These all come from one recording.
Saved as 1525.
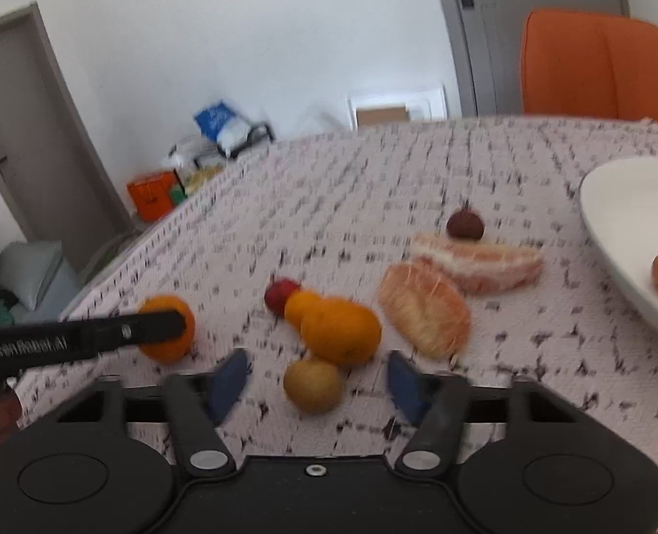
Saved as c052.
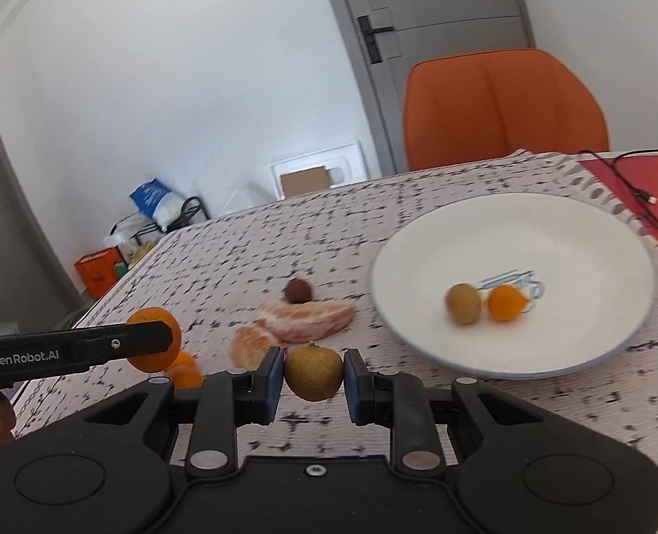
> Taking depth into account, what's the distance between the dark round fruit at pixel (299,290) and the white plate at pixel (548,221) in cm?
22.6 centimeters
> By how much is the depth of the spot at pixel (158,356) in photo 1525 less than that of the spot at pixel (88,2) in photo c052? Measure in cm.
113.1 centimeters
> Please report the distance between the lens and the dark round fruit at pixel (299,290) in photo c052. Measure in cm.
30.8 centimeters
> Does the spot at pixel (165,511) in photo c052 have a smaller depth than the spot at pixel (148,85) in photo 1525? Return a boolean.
true
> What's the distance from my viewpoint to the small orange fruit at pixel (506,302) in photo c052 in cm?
21.4 centimeters
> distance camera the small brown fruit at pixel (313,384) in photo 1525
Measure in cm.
15.6 centimeters
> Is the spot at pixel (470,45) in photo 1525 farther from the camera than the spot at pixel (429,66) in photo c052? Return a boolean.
true
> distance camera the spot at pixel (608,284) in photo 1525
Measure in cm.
16.9 centimeters
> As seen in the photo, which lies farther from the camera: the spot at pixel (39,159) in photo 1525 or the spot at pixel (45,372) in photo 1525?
the spot at pixel (39,159) in photo 1525
